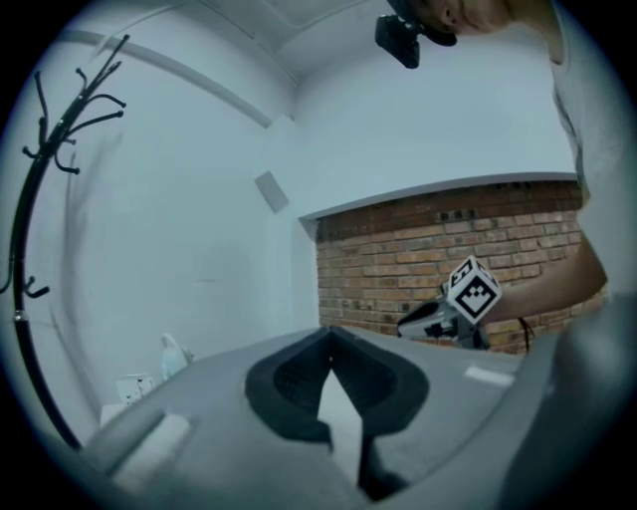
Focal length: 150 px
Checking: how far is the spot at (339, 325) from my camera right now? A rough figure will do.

Around 78 centimetres.

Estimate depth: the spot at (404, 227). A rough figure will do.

65 centimetres.

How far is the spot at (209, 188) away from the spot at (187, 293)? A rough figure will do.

Estimated: 45 centimetres.

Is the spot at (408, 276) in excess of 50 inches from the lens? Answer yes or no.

No.

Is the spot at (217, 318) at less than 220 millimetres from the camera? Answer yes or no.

No.

